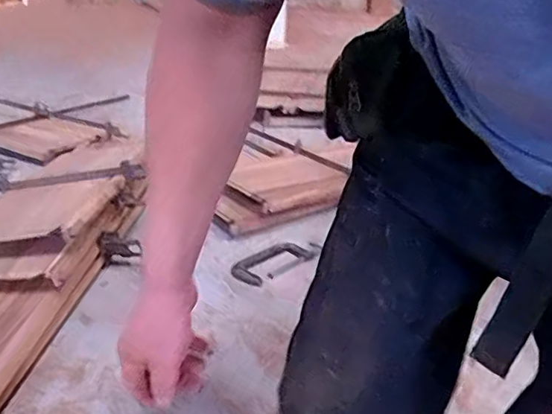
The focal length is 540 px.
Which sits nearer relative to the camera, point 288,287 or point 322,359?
point 322,359

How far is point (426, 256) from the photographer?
1.645 ft

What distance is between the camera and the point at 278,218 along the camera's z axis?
1.642 metres

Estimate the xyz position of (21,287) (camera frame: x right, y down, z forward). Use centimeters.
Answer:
(-58.7, 18.4, 121.8)

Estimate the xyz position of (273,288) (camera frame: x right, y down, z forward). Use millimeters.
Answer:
(-8, 216, 1420)

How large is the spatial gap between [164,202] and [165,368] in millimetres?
160

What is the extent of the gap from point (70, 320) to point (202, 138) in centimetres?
99.9

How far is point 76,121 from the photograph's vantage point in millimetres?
2335

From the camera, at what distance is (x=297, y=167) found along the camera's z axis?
169.7 cm

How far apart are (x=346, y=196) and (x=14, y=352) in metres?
0.852

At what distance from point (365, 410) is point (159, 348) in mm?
210

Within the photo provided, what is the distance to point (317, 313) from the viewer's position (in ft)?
1.703

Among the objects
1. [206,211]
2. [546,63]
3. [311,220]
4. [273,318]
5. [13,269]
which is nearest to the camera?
[546,63]

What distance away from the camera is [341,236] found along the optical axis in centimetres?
52.8

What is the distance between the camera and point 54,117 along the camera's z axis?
231.0 centimetres

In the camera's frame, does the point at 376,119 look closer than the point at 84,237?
Yes

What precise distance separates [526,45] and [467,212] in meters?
0.256

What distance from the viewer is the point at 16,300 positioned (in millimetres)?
1180

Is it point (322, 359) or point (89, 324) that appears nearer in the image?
point (322, 359)

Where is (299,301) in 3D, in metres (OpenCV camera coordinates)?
(0.061, 0.241, 1.373)

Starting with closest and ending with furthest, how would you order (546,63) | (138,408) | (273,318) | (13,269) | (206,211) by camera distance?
(546,63)
(206,211)
(138,408)
(13,269)
(273,318)

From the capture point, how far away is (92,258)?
135.3 centimetres

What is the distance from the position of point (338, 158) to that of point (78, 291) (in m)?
0.982
